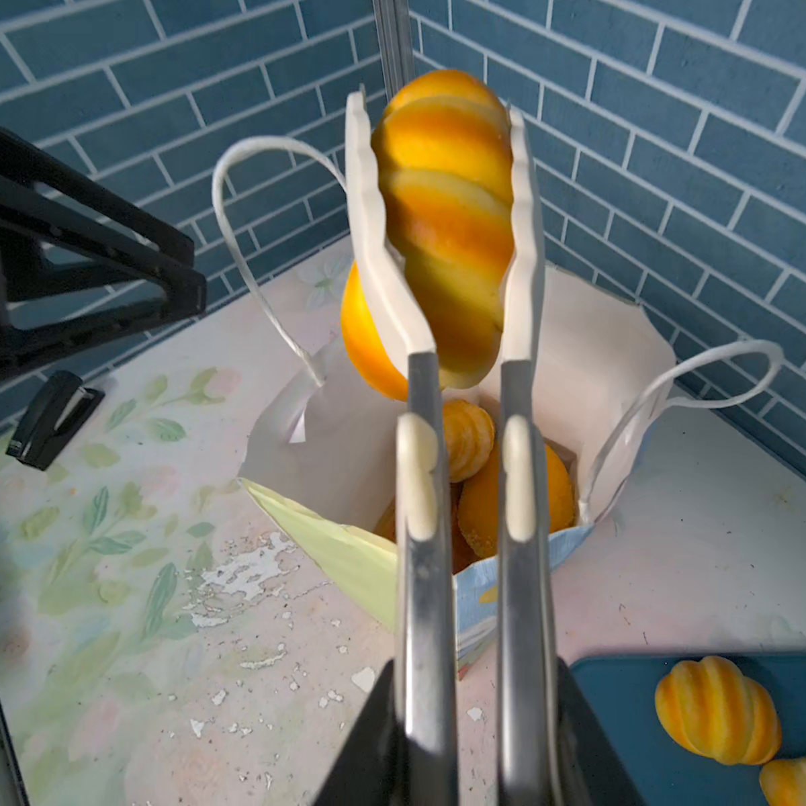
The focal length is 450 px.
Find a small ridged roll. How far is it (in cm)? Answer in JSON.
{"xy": [714, 706], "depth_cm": 34.7}
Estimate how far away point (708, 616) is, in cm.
42.9
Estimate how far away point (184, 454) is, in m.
0.52
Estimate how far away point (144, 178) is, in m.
0.53
